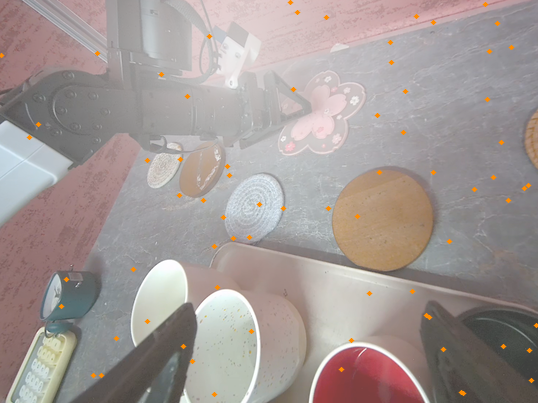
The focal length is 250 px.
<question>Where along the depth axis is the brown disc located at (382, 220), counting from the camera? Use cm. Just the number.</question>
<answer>27.0</answer>
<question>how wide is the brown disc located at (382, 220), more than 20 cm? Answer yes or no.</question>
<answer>no</answer>
